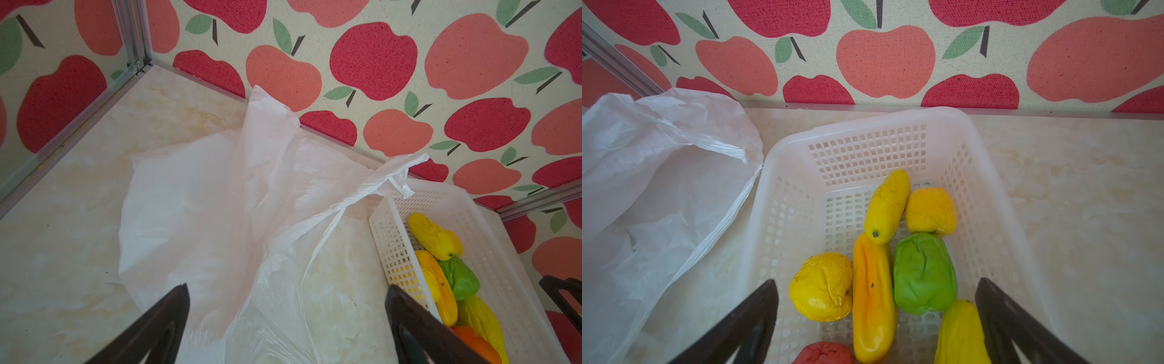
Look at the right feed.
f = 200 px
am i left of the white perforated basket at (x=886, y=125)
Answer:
Yes
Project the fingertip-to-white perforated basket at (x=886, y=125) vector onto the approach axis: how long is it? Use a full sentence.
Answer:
Projected onto the approach axis, the distance from the fingertips to the white perforated basket at (x=886, y=125) comes to 203 mm.
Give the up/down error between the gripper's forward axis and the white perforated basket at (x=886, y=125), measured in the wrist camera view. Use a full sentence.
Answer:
Relative to where the jaws point in the wrist view, the white perforated basket at (x=886, y=125) is 21 mm up.
